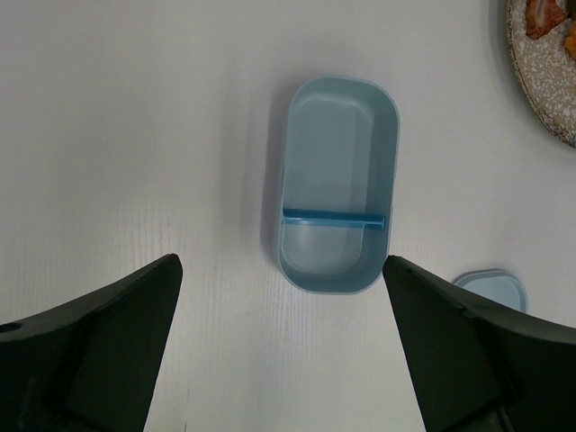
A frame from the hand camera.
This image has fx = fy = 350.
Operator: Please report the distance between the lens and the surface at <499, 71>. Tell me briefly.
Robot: 14.7 inches from the camera.
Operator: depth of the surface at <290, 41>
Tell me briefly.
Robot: It's 12.9 inches away.
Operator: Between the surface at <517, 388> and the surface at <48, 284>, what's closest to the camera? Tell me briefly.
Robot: The surface at <517, 388>, by the look of it.
